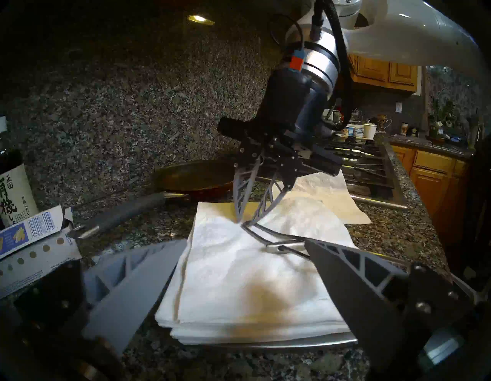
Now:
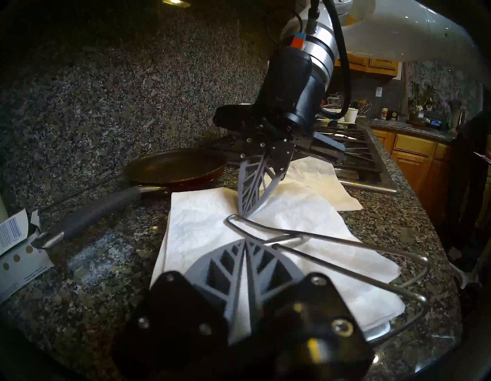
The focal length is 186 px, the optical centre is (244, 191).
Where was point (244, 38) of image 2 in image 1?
[265, 57]
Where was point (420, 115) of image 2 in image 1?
[440, 131]
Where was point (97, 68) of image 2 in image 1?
[129, 83]
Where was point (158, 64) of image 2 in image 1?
[184, 82]
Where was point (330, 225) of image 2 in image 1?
[335, 236]
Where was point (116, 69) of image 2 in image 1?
[146, 85]
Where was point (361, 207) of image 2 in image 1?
[370, 222]
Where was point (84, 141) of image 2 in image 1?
[115, 150]
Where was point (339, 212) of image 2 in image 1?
[347, 225]
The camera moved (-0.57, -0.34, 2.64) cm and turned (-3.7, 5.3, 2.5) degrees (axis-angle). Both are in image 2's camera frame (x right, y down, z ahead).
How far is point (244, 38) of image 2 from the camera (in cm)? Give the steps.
In image 1: (265, 57)
Lens distortion: too large to triangulate
Depth ≈ 72.1 cm
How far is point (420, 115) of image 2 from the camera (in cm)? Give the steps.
In image 1: (440, 131)
Lens distortion: too large to triangulate
Depth ≈ 154.0 cm
